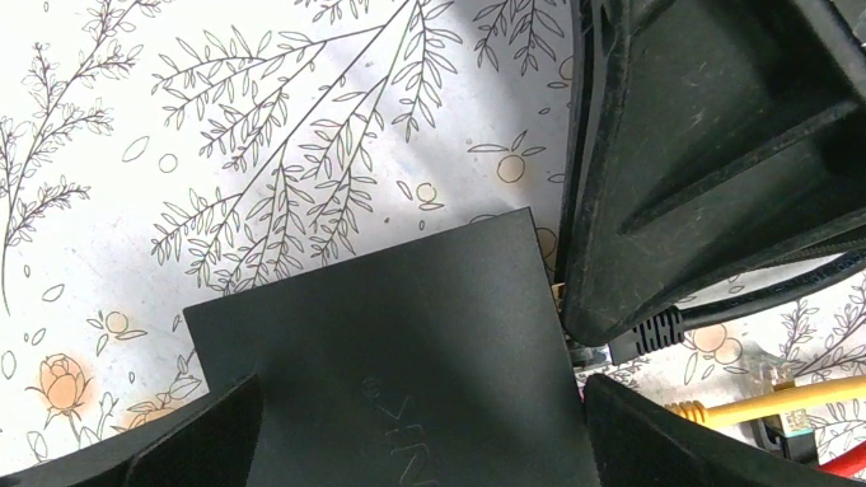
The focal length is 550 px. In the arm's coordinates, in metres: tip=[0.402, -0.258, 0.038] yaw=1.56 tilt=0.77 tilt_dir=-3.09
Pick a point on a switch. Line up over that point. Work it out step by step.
Switch: pixel (385, 331)
Going straight down, the gripper lands at: (424, 379)
Error right in the image: about -0.011 m
Error up in the image: about 0.013 m
Image right, in the arm's axes = (cos(yaw), sin(yaw)) = (cos(1.56), sin(1.56)) = (0.011, 1.000)
Image up, in the arm's axes = (-sin(yaw), cos(yaw)) = (-1.000, 0.011)
Move = error right * image right + error up * image up = -0.011 * (0.011, 1.000) + 0.013 * (-1.000, 0.011) = (-0.013, -0.011) m
Goal = tip + move = (0.402, -0.258) + (-0.013, -0.011) = (0.389, -0.269) m
Length of the move = sqrt((-0.013)^2 + (-0.011)^2) = 0.017 m
Already lined up (within 0.02 m)? 0.017 < 0.02, so yes
